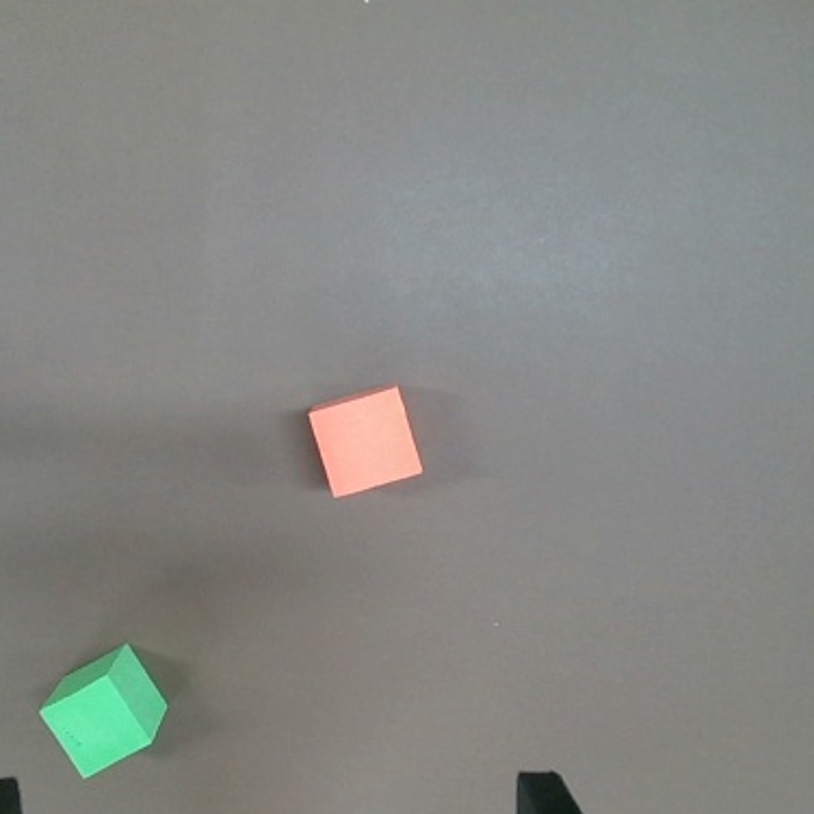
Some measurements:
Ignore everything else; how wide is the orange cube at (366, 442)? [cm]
About 6.0 centimetres, judging by the image.
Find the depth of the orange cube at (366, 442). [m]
0.558 metres from the camera.
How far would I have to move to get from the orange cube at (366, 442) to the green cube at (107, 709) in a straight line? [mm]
Roughly 266 millimetres in a straight line.
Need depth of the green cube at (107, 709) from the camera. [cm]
Depth: 59.9 centimetres.
